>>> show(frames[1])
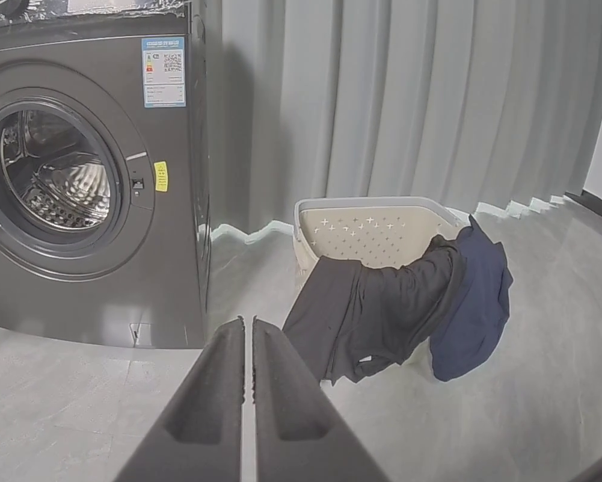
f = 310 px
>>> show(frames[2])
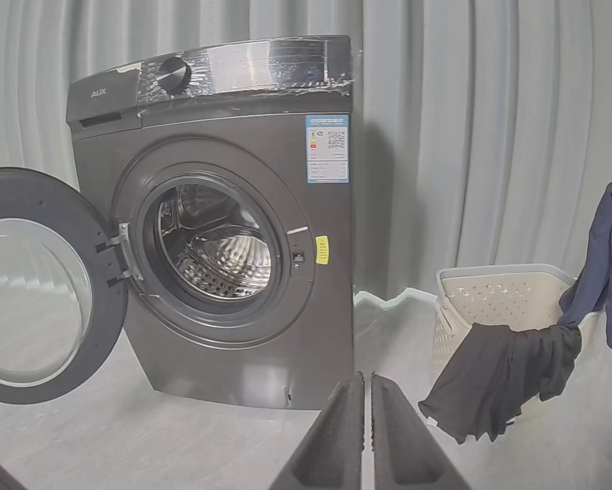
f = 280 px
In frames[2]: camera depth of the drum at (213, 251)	896 mm
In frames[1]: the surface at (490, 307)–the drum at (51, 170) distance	1155 mm
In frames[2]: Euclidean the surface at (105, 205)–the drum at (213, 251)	380 mm
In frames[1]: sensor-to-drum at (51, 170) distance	707 mm
